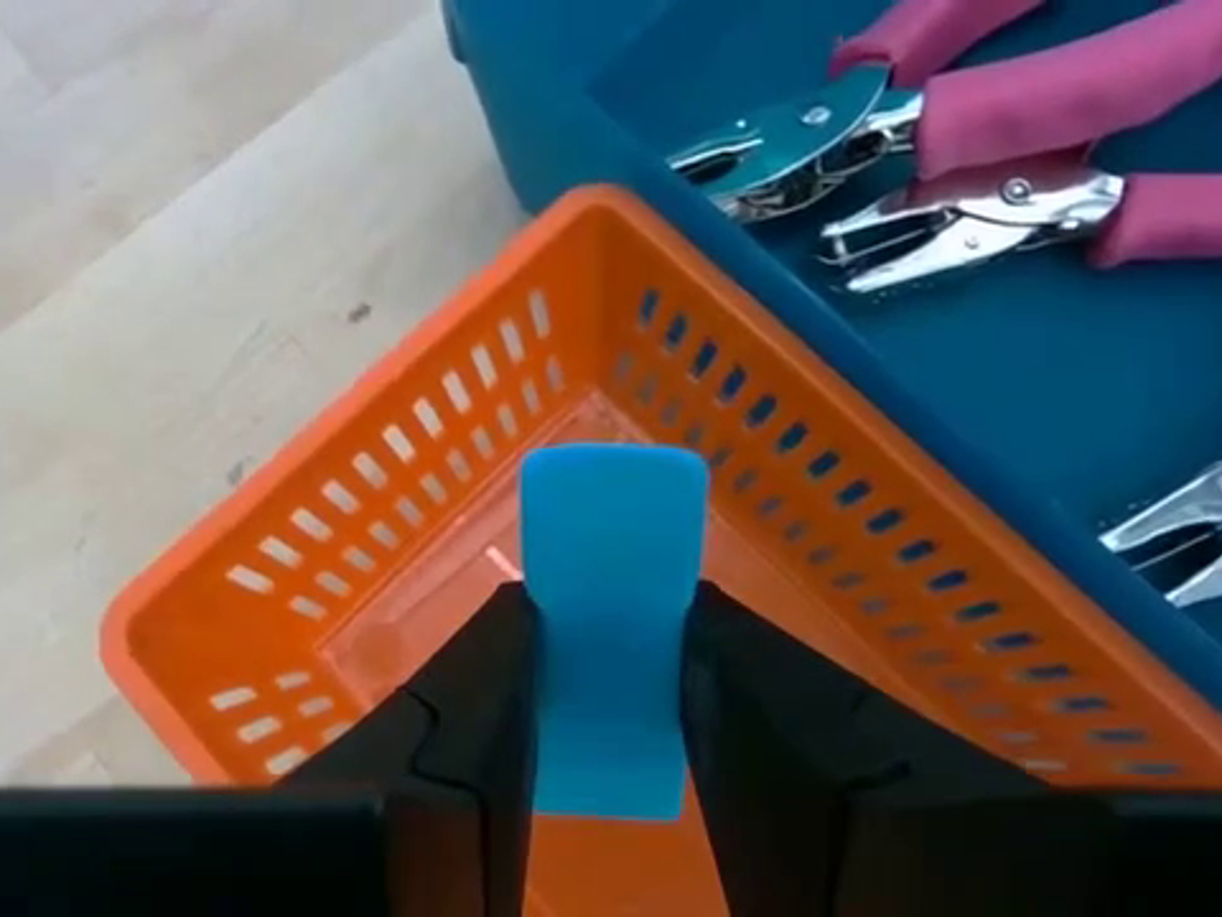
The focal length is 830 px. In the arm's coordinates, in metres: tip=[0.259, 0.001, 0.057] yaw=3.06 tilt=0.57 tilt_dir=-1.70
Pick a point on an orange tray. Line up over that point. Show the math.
Orange tray: pixel (604, 342)
Spot straight below the gripper: (599, 610)
Gap right in the image ≈ 0.008 m
Gap up in the image ≈ 0.058 m
Image right, in the arm's axes = (cos(yaw), sin(yaw)) = (cos(3.06), sin(3.06)) = (-0.997, 0.082)
Image up, in the arm's axes = (-sin(yaw), cos(yaw)) = (-0.082, -0.997)
Move = gap right * image right + gap up * image up = 0.008 * (-0.997, 0.082) + 0.058 * (-0.082, -0.997) = (-0.013, -0.057) m
Target = tip + move = (0.259, 0.001) + (-0.013, -0.057) = (0.246, -0.056) m
Length of the move = sqrt((-0.013)^2 + (-0.057)^2) = 0.058 m
Lined up before moving (within 0.02 m)? 0.058 >= 0.02, so no
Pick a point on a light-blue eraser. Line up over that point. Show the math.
Light-blue eraser: pixel (609, 495)
Spot straight below the gripper: (599, 610)
Gap right in the image ≈ -0.001 m
Gap up in the image ≈ 0.012 m
Image right, in the arm's axes = (cos(yaw), sin(yaw)) = (cos(3.06), sin(3.06)) = (-0.997, 0.082)
Image up, in the arm's axes = (-sin(yaw), cos(yaw)) = (-0.082, -0.997)
Move = gap right * image right + gap up * image up = -0.001 * (-0.997, 0.082) + 0.012 * (-0.082, -0.997) = (0.000, -0.012) m
Target = tip + move = (0.259, 0.001) + (0.000, -0.012) = (0.259, -0.011) m
Length of the move = sqrt(0.000^2 + (-0.012)^2) = 0.012 m
Lined up before moving (within 0.02 m)? 0.012 < 0.02, so yes
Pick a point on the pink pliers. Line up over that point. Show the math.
Pink pliers: pixel (1006, 194)
Spot straight below the gripper: (599, 610)
Gap right in the image ≈ 0.102 m
Gap up in the image ≈ 0.096 m
Image right, in the arm's axes = (cos(yaw), sin(yaw)) = (cos(3.06), sin(3.06)) = (-0.997, 0.082)
Image up, in the arm's axes = (-sin(yaw), cos(yaw)) = (-0.082, -0.997)
Move = gap right * image right + gap up * image up = 0.102 * (-0.997, 0.082) + 0.096 * (-0.082, -0.997) = (-0.110, -0.087) m
Target = tip + move = (0.259, 0.001) + (-0.110, -0.087) = (0.149, -0.086) m
Length of the move = sqrt((-0.110)^2 + (-0.087)^2) = 0.140 m
Lined up before moving (within 0.02 m)? 0.140 >= 0.02, so no
